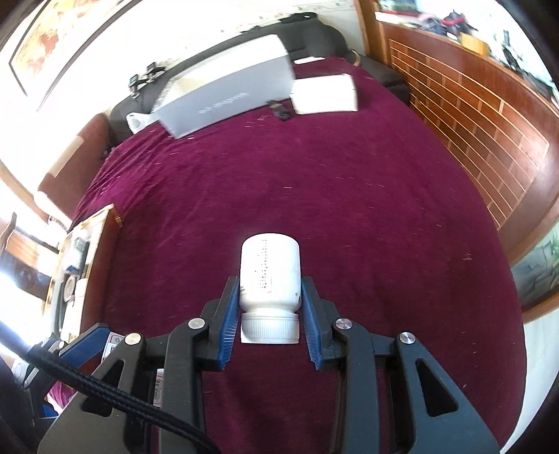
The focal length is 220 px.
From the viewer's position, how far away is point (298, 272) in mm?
106

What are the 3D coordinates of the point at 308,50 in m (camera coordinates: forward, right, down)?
(0.991, 0.249, -1.133)

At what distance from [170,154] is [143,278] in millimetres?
267

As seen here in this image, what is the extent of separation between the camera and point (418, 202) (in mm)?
176

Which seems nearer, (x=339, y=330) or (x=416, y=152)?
(x=339, y=330)

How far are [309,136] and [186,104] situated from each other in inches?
9.55

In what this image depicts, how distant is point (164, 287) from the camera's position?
0.22m

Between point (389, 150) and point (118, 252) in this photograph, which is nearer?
point (389, 150)

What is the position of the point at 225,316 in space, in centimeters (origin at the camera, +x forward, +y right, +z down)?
(8.3, -1.8, 3.6)

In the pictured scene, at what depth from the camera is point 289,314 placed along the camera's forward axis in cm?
9.6

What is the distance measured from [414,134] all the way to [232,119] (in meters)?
0.32

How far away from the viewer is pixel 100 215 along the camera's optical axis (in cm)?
30.1

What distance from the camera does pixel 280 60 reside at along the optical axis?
277 millimetres

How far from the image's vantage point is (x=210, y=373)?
0.15 meters

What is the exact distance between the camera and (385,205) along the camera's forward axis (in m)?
0.19

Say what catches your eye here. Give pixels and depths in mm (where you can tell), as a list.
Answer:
- white pill bottle [270,275]: 98 mm
- brick-patterned wooden partition [488,115]

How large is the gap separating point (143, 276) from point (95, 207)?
1.189 ft
